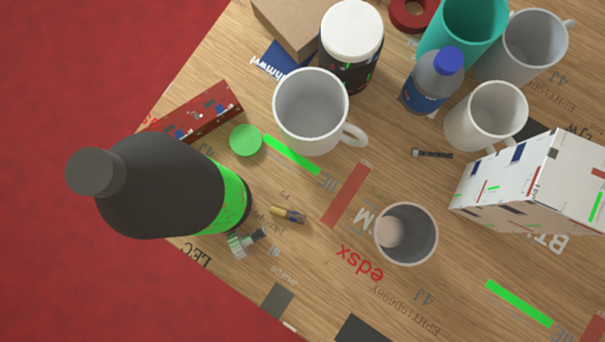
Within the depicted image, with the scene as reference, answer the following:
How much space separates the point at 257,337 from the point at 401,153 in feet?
3.190

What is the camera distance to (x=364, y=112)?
1.787 feet

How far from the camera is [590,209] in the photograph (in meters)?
0.316

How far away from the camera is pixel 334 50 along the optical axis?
42.6cm

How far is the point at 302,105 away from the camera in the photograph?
54.6 centimetres

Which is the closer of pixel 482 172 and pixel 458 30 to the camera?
pixel 482 172

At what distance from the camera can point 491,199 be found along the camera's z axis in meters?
0.393

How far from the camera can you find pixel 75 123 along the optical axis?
1393mm

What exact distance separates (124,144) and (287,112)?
0.973ft

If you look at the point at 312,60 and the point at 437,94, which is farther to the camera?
the point at 312,60

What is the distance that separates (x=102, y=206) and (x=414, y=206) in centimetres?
30.6

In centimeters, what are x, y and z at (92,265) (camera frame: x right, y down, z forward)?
(-72.8, 32.7, 131.9)

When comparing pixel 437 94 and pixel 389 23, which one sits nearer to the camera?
pixel 437 94

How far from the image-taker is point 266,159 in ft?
1.776

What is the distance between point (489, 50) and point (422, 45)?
0.085 metres

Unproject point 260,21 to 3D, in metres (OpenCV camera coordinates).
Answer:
(-0.062, -0.222, 0.565)

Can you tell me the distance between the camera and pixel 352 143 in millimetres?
507
